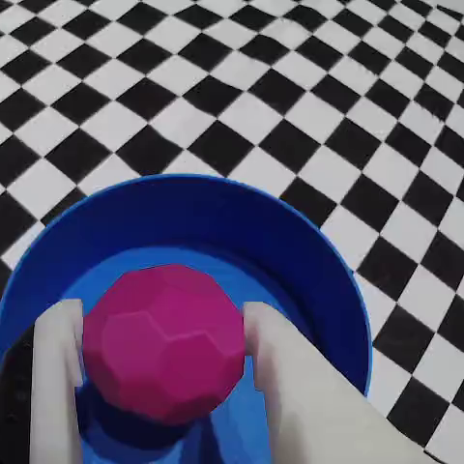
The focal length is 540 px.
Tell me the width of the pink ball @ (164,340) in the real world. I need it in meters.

0.036

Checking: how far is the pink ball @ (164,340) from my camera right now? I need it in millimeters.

103

